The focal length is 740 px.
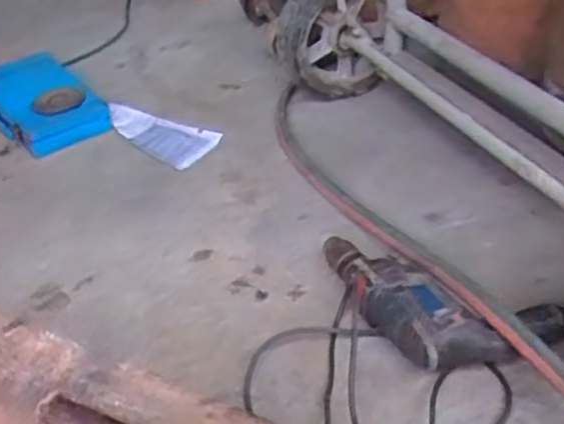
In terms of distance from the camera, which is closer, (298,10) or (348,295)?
(348,295)

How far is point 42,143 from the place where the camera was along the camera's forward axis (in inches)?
49.67

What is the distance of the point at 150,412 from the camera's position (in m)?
0.619

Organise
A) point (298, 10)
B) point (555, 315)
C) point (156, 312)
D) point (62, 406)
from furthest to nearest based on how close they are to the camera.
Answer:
1. point (298, 10)
2. point (156, 312)
3. point (555, 315)
4. point (62, 406)

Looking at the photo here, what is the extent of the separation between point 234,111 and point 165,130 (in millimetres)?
129

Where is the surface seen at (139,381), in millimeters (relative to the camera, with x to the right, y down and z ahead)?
(-126, 150, 648)

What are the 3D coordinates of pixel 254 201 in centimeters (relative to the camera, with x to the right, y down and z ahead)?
(-4.2, -1.6, 111.8)

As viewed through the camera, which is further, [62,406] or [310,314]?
[310,314]

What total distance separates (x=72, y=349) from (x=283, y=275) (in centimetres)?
34.9

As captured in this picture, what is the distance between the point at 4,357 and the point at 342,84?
0.861m

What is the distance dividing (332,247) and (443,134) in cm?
38.2

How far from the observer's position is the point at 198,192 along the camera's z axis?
3.768 feet

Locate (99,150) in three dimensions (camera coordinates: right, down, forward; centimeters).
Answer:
(-31.7, -10.7, 127.2)

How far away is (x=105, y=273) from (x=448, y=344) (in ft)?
1.555

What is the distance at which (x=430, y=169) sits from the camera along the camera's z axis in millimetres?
1169

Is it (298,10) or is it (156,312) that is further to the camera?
(298,10)

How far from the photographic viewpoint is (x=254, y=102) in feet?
4.463

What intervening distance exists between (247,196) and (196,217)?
88 millimetres

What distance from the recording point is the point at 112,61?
1.547 metres

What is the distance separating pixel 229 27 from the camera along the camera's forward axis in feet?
5.555

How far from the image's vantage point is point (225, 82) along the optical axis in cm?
147.7

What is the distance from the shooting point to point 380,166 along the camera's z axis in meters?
1.176

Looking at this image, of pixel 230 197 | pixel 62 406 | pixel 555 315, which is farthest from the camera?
pixel 230 197
